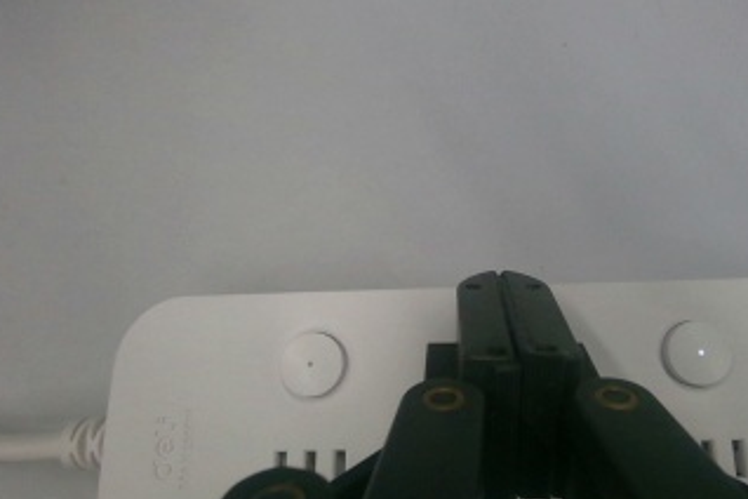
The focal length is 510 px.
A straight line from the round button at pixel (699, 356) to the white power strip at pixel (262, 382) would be 0.10 m long.
